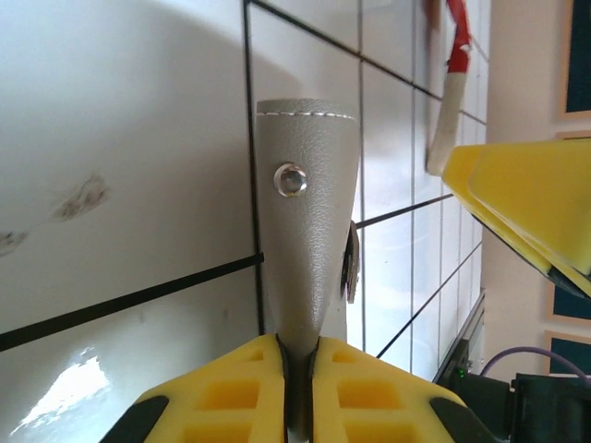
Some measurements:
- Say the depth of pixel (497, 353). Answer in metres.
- About 0.693 metres.
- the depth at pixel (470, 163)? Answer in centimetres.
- 14.0 centimetres, roughly.
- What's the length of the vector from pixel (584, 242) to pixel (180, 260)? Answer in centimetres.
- Best guess: 11.2 centimetres.
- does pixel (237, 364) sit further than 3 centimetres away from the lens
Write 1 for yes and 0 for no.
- 1
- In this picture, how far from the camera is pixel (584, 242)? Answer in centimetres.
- Its depth is about 8.9 centimetres.
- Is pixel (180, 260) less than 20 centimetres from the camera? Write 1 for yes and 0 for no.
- 1
